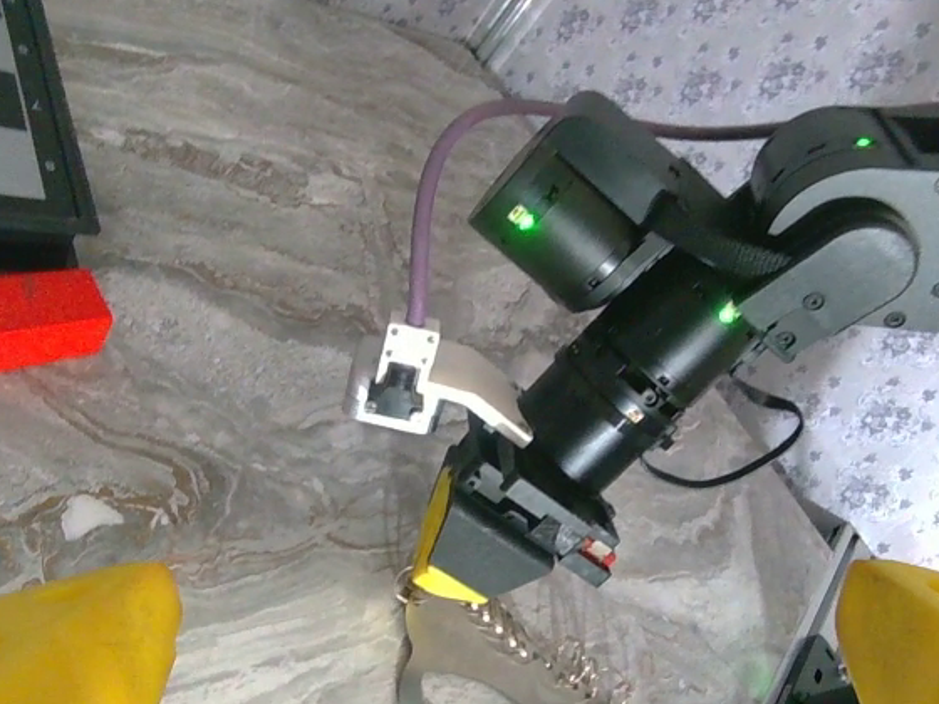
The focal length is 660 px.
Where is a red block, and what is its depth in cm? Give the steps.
Position in the image: (17, 320)
Edges: (25, 274), (33, 365)
Apparent size = sqrt((33 - 25)**2 + (365 - 274)**2) = 91 px
Physical size ~ 3.9 cm
Depth = focal length * physical size / apparent size = 660 * 3.9 / 91 = 28.3 cm
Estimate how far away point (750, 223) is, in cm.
24.4
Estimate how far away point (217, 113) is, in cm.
45.2
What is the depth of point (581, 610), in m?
0.401
